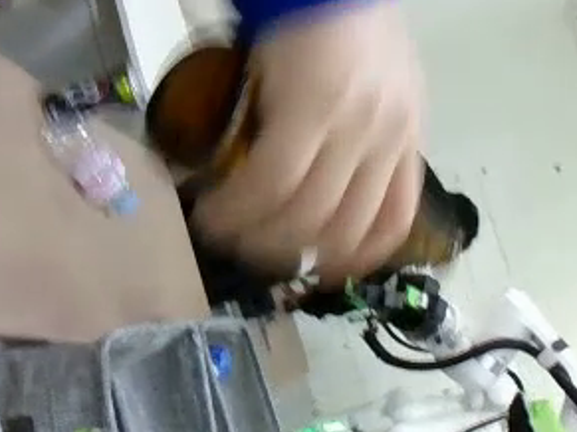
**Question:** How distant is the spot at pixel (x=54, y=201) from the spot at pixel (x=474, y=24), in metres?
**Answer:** 3.233 metres

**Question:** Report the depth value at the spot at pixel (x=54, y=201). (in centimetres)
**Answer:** 74.8 centimetres

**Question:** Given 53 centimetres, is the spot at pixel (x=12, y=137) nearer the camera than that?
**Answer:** no

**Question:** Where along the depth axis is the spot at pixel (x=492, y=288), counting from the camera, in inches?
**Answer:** 142.9 inches

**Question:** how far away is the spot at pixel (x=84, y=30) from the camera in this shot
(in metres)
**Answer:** 2.301 metres

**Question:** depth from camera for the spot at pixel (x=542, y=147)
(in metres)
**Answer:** 3.620 metres

